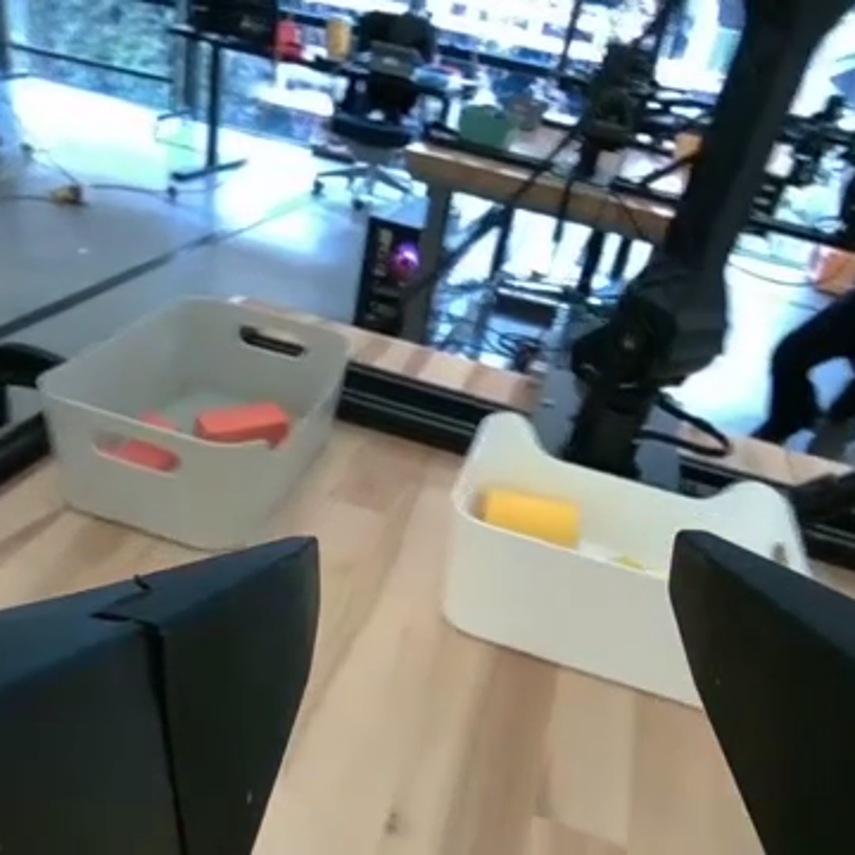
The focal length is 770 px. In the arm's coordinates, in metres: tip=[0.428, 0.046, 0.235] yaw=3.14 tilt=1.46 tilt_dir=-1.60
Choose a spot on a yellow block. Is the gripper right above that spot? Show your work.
Yellow block: pixel (542, 518)
Where the gripper would land: below the image
Error right in the image ≈ 0.110 m
Error up in the image ≈ 0.355 m
Image right, in the arm's axes = (cos(yaw), sin(yaw)) = (cos(3.14), sin(3.14)) = (-1.000, 0.002)
Image up, in the arm's axes = (-sin(yaw), cos(yaw)) = (-0.002, -1.000)
Move = error right × image right + error up × image up = 0.110 × (-1.000, 0.002) + 0.355 × (-0.002, -1.000) = (-0.111, -0.355) m
Target = tip + move = (0.428, 0.046) + (-0.111, -0.355) = (0.317, -0.309) m
Length of the move = √((-0.111)² + (-0.355)²) = 0.372 m
Lined up (within 0.02 m)? 0.372 ≥ 0.02, so no
